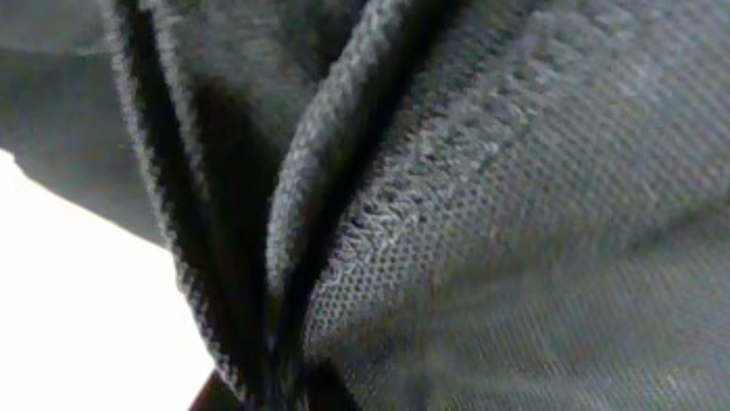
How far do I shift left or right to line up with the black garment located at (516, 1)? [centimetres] 2.5 right
